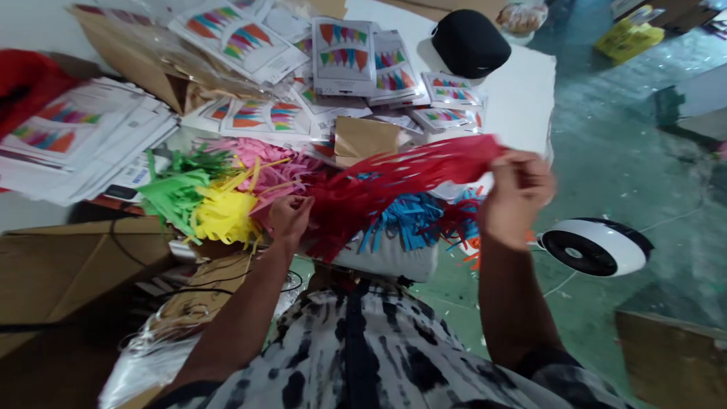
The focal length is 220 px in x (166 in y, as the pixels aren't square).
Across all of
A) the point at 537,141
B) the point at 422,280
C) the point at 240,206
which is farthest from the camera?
the point at 537,141

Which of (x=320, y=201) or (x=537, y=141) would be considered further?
(x=537, y=141)

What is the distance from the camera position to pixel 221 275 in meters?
0.641

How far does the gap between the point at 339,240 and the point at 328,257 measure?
5.7 cm

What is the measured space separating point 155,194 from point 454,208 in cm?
69.3

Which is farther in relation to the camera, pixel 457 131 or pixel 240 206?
pixel 457 131

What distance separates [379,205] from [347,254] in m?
0.196

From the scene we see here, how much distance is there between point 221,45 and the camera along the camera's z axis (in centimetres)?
41.3

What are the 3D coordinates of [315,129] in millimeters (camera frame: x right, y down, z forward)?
(-118, -245, 517)

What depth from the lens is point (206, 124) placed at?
0.510m

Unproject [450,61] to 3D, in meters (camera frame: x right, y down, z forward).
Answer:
(0.302, -0.658, 0.716)

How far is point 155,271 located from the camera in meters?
1.098

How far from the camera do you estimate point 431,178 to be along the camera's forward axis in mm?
302

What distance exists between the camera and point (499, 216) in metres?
0.254

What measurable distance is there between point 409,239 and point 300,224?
31.2 centimetres

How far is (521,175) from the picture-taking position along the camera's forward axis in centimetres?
24.1

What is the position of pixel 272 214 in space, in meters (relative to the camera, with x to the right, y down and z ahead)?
(-0.173, 0.024, 0.414)

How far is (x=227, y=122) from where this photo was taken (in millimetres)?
492

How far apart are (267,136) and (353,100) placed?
9.71 inches

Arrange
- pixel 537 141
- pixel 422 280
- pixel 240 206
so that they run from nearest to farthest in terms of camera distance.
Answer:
pixel 240 206 → pixel 422 280 → pixel 537 141

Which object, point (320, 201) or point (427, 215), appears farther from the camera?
point (427, 215)

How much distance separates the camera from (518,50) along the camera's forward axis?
0.781m

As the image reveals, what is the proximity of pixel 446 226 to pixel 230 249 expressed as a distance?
577 millimetres
